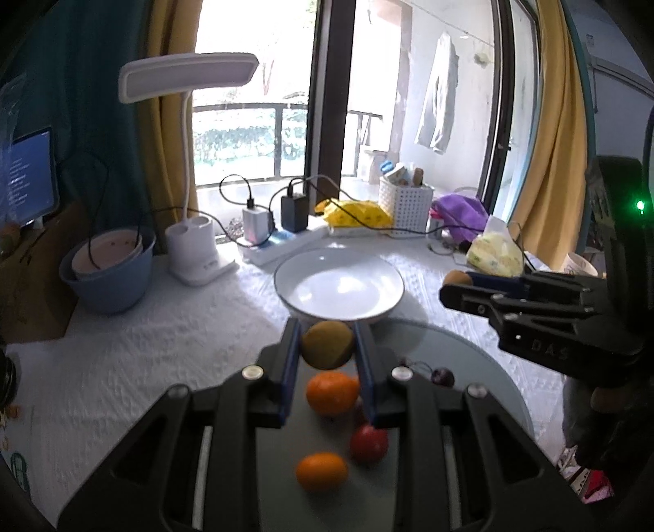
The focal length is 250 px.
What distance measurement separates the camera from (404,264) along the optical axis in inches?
17.23

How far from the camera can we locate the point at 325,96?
44.6 centimetres

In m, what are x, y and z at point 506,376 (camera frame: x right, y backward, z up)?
(0.218, -0.219, -0.135)

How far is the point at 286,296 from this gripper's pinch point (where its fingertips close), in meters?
0.188

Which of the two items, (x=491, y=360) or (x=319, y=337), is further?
(x=491, y=360)

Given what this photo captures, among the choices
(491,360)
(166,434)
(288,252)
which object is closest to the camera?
(166,434)

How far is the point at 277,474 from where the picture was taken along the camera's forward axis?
0.142m

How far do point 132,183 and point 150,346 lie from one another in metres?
0.267

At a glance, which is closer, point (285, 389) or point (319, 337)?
point (285, 389)

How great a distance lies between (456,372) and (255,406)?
0.251 meters

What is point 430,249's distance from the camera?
1.611 ft

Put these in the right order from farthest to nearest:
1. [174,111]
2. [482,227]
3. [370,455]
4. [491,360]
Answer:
[482,227], [174,111], [491,360], [370,455]

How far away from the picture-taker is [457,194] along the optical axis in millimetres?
557

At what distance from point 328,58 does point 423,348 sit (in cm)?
56.4

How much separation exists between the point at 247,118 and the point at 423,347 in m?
0.569

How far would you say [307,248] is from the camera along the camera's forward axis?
471 millimetres

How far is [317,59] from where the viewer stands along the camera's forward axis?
42.1cm

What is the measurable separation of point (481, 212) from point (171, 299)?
0.718 m

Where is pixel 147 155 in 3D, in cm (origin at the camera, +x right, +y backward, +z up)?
(-28.0, -29.4, 17.1)

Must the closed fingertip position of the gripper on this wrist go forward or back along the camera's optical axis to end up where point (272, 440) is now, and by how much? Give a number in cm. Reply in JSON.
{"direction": "forward", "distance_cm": 3.8}

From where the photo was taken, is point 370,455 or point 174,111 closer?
point 370,455

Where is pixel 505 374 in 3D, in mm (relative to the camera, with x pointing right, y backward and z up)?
(217, -222, -133)

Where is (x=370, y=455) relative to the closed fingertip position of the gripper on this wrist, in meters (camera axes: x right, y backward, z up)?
(0.035, -0.015, -0.109)

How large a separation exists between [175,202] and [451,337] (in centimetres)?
46.6

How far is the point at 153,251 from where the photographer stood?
39.9cm

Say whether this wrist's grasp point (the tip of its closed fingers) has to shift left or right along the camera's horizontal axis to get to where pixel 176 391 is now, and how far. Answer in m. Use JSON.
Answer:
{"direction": "left", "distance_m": 0.047}

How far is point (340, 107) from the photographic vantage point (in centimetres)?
47.2
